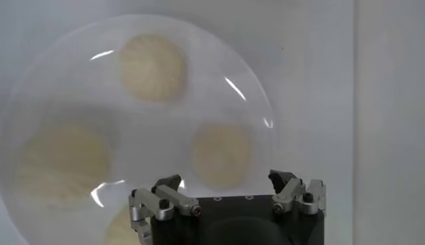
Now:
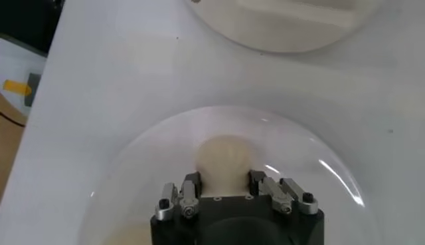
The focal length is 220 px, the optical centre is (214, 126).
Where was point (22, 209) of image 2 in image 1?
out of view
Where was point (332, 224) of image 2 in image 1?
[247, 118]
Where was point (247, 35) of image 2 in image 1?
out of view
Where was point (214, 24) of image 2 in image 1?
out of view
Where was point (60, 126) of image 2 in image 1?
out of view
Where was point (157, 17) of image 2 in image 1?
out of view
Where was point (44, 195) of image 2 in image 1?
out of view
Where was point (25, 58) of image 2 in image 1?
out of view
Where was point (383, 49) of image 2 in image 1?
out of view
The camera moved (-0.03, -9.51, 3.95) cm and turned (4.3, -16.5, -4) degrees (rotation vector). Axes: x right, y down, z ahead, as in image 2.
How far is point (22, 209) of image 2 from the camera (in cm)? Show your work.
Same point in image 1: out of view, so can't triangulate
Estimated depth: about 24.5 cm
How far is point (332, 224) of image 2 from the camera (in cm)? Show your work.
Same point in image 1: (247, 118)
Lens distortion: small
With the camera's turn undone = (247, 118) rotated by (-4.3, 16.5, 4) degrees = (317, 140)
Parallax in y = 140 - 224 = -84 px
Pixels from centre = 140 - 126 = 14 px
Depth = (focal length * move down - pixels from centre * move ahead) / parallax = (220 * (-9.51) - 14 * 3.95) / (-84) = (-2092.2 - 55.3) / (-84) = -2147.5 / (-84) = 25.6 cm
